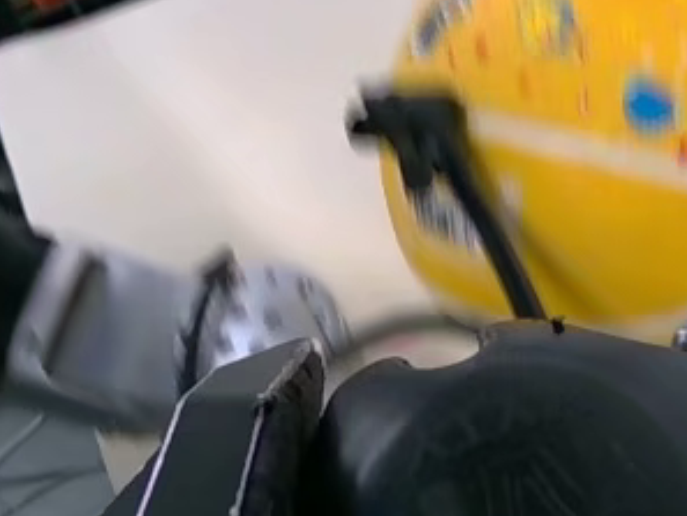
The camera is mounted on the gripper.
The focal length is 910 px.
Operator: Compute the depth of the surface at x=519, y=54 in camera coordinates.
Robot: 10.2 in
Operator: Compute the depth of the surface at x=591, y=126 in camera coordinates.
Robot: 9.7 in
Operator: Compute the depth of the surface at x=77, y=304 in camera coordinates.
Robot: 11.8 in
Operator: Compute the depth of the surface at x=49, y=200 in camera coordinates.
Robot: 22.3 in
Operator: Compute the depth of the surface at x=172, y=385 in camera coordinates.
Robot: 11.9 in
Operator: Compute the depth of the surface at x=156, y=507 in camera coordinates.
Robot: 2.6 in
